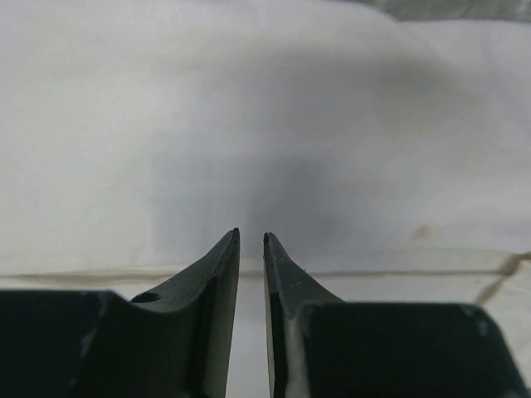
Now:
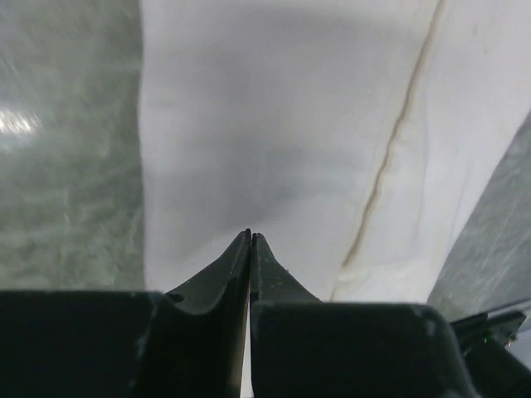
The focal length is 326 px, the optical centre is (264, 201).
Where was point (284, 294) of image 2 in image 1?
on the gripper
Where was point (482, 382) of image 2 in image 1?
out of view
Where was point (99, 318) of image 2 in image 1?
on the gripper
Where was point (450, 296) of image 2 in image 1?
out of view
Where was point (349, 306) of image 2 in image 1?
on the gripper
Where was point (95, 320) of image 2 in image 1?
on the gripper
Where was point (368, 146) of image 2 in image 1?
hidden
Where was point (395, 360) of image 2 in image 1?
on the gripper
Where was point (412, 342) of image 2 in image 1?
on the gripper
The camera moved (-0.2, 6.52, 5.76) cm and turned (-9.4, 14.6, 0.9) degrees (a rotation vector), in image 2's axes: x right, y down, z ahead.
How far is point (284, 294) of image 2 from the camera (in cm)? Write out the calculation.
Match in image 1: it moves with the camera, so can't triangulate
Depth by eye ≈ 7.9 cm
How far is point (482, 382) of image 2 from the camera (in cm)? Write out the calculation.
Match in image 1: out of view, so can't triangulate
Depth by eye ≈ 35.9 cm
